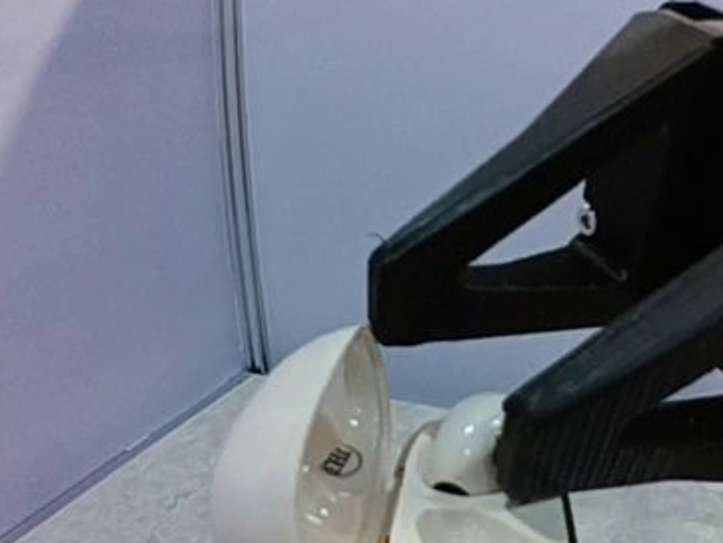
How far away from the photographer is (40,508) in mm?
730

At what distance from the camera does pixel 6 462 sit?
27.16 inches

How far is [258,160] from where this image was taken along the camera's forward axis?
1.01m

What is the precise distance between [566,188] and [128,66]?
827 mm

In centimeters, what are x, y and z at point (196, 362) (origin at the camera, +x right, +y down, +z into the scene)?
(-24.6, 13.3, 98.9)

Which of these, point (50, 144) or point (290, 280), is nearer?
point (50, 144)

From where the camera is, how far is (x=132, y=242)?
85.8cm

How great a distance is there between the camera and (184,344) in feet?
3.16

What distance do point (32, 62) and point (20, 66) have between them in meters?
0.02

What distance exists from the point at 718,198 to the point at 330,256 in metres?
0.88

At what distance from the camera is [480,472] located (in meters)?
0.08

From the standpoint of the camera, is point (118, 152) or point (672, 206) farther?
point (118, 152)

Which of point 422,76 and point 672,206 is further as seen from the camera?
point 422,76

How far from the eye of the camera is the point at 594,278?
130mm

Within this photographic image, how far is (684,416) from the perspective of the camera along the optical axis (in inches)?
3.68

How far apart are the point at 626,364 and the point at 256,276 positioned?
1.02 meters

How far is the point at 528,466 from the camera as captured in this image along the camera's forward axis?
3.03 inches

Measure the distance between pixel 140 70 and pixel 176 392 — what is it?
0.45 meters

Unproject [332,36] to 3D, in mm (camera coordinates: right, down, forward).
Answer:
(-45, -320, 898)

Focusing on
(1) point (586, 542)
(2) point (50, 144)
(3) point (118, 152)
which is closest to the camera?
(1) point (586, 542)

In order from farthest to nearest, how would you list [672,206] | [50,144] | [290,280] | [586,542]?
[290,280]
[50,144]
[586,542]
[672,206]

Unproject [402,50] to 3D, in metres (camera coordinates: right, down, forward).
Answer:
(0.048, -0.287, 0.855)
